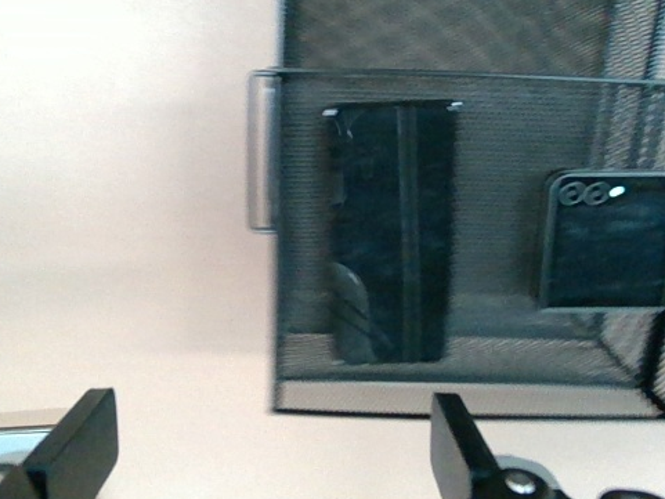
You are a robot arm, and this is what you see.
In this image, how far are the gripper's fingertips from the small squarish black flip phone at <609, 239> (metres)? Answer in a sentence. From the end effector fingertips to the small squarish black flip phone at <609, 239> it is 0.236 metres.
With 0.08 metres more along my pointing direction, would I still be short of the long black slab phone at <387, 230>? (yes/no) yes
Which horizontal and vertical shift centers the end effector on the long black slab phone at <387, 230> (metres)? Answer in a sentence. The end effector points straight at the long black slab phone at <387, 230> after shifting 0.053 metres right and 0.032 metres up.
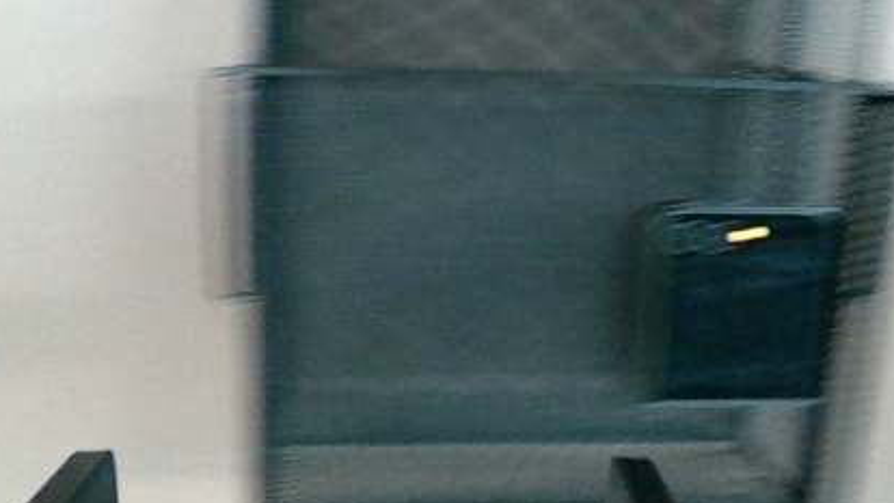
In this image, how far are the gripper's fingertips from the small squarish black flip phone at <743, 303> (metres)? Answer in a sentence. From the end effector fingertips to the small squarish black flip phone at <743, 303> it is 0.222 metres.
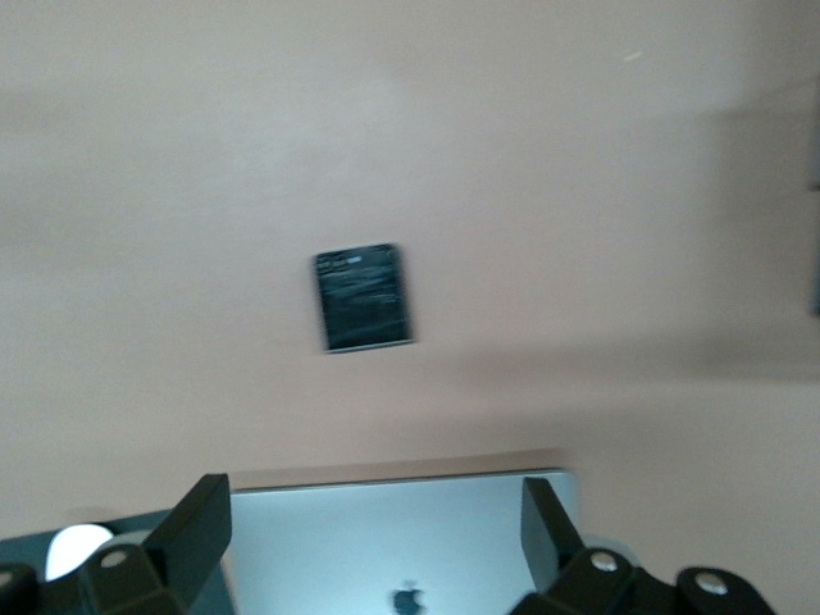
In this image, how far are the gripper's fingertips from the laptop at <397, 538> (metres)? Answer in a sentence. From the end effector fingertips to the laptop at <397, 538> it is 0.306 metres.
